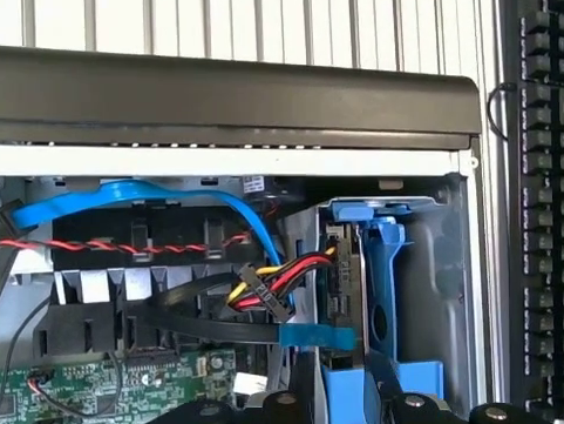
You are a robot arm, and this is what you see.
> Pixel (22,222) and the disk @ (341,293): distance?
13.2 cm
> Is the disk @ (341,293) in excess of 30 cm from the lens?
nope
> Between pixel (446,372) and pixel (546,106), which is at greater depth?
pixel (546,106)
